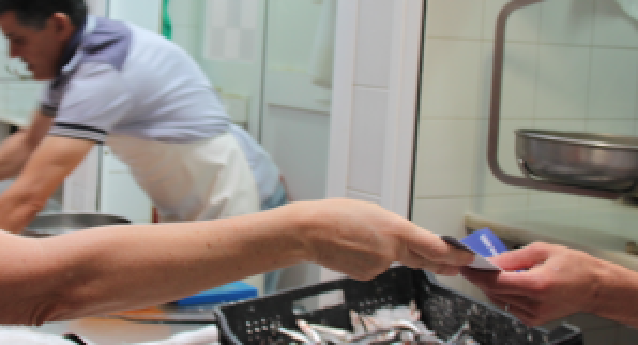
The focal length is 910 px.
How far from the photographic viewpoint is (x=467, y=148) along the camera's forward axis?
10.3ft

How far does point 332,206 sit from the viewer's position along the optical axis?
138 cm

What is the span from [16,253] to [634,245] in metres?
2.26

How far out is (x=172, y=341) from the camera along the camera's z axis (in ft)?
7.44

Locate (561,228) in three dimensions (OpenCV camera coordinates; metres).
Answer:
(0.80, 0.18, 3.14)

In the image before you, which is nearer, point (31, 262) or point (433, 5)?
point (31, 262)

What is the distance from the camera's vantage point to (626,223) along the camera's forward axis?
3.24 m

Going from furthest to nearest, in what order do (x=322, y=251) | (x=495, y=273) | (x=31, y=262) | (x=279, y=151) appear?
(x=279, y=151)
(x=495, y=273)
(x=322, y=251)
(x=31, y=262)

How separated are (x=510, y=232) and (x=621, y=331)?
2.52 ft

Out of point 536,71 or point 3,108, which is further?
point 3,108

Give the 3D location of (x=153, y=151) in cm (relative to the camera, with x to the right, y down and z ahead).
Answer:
(-65, -8, 351)

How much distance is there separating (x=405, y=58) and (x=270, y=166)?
3.93 ft

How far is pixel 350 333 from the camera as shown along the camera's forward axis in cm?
210

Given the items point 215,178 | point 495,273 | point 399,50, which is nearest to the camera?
point 495,273

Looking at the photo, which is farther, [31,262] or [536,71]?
[536,71]

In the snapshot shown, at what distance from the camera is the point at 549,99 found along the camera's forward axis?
332 cm

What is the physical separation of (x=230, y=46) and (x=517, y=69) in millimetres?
3177

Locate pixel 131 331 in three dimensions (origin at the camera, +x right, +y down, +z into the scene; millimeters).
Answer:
(-517, 438, 2478)

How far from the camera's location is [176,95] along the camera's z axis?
3.46 metres

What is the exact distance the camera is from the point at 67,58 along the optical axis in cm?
323

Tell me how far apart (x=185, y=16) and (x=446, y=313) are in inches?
182

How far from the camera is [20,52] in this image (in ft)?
10.5

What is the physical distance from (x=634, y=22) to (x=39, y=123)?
2.31 m
